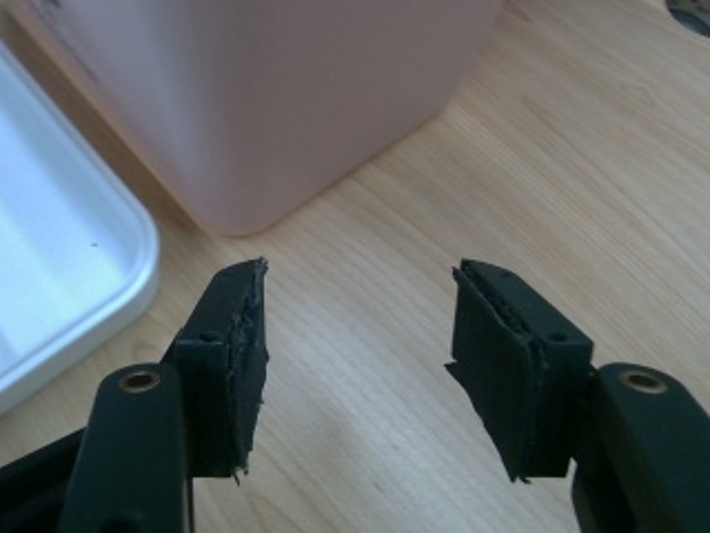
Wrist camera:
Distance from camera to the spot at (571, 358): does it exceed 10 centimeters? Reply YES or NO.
NO.
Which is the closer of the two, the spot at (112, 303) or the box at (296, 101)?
The box at (296, 101).
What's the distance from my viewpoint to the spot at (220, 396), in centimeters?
7.2 centimeters.
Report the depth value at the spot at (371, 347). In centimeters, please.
18.8 centimeters.
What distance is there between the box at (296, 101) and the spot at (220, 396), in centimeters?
10.0 centimeters.
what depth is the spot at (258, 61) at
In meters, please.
0.106 meters.
